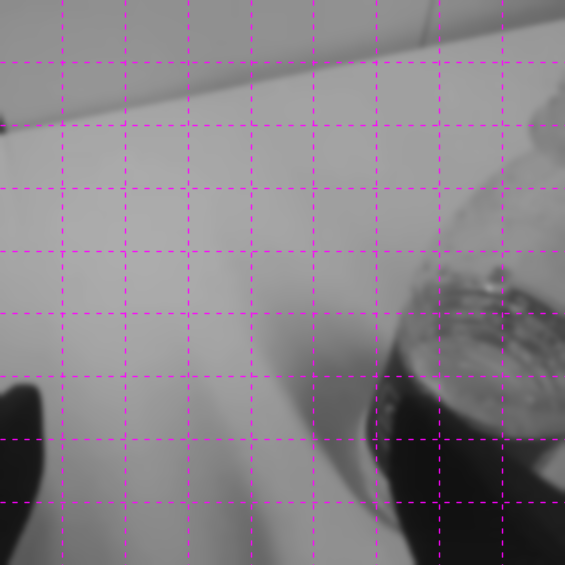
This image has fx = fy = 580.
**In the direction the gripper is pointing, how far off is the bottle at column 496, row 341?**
Roughly 0.036 m.

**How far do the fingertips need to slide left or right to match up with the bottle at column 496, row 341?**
It comes to 0.073 m to the right.

